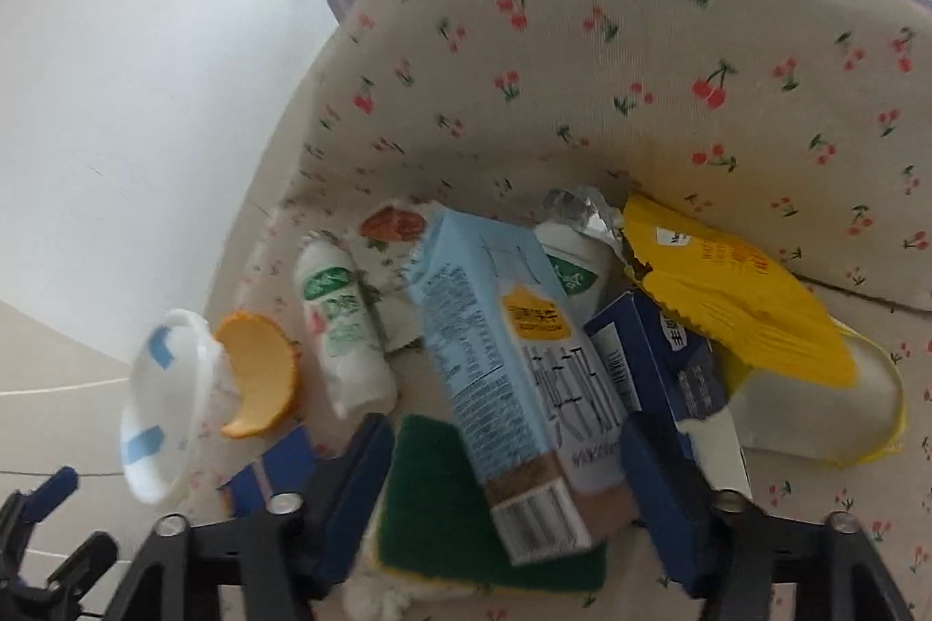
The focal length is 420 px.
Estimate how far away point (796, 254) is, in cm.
16.6
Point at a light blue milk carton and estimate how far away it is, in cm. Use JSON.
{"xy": [537, 406], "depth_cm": 11.5}
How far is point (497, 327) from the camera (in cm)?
12.7
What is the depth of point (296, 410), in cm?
22.9
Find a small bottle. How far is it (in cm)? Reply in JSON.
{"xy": [342, 332], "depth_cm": 19.9}
